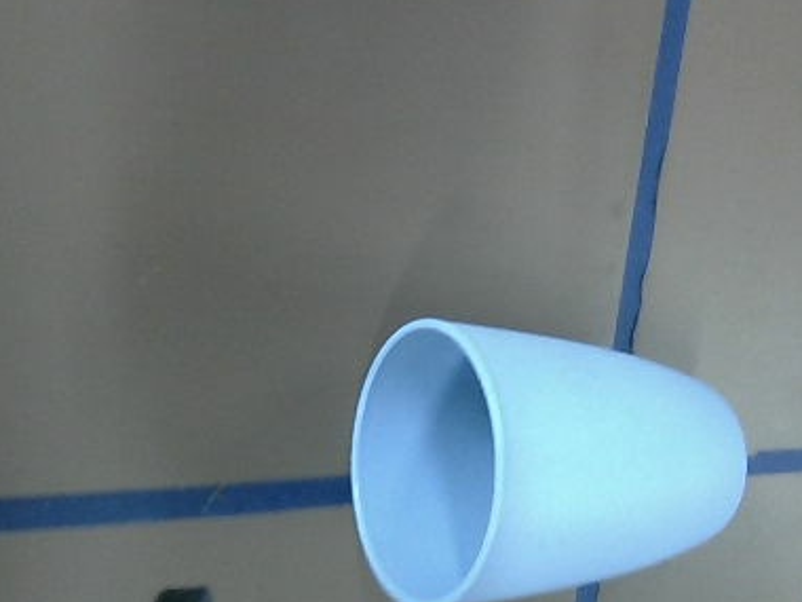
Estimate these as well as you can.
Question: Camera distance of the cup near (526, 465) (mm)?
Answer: 240mm

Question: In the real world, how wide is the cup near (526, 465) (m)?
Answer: 0.070m

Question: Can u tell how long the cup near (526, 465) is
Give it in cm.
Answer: 11.7cm

